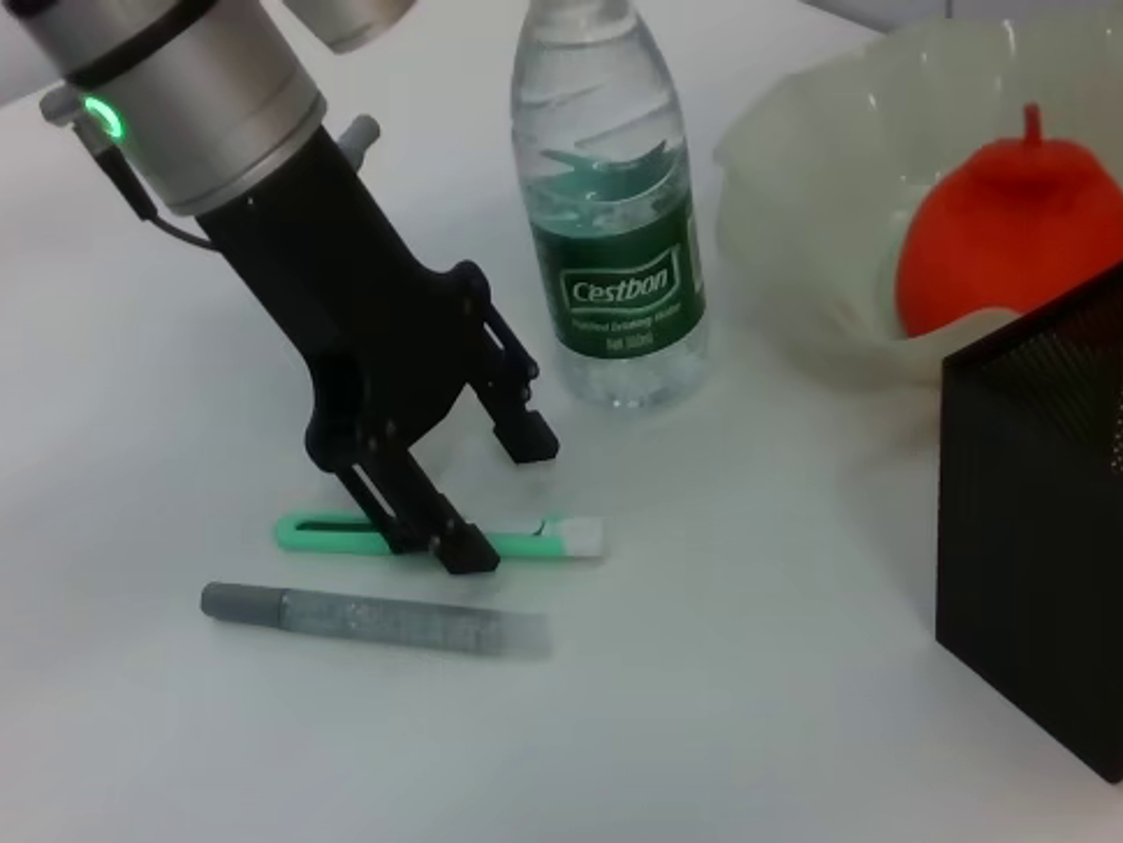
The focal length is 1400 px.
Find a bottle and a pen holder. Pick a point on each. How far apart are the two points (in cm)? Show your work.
Bottle: at (596, 110), depth ≈ 46.0 cm
Pen holder: at (1110, 427), depth ≈ 41.8 cm
Difference in the image plane ≈ 18.5 cm
Depth difference = 46.0 − 41.8 = 4.2 cm
Distance = √(difference in the image plane² + depth difference²) = √(18.5² + 4.2²) = 19.0 cm
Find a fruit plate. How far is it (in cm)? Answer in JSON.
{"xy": [839, 156], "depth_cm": 58.8}
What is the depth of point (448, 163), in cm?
70.7
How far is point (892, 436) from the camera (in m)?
0.506
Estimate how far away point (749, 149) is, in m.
0.562
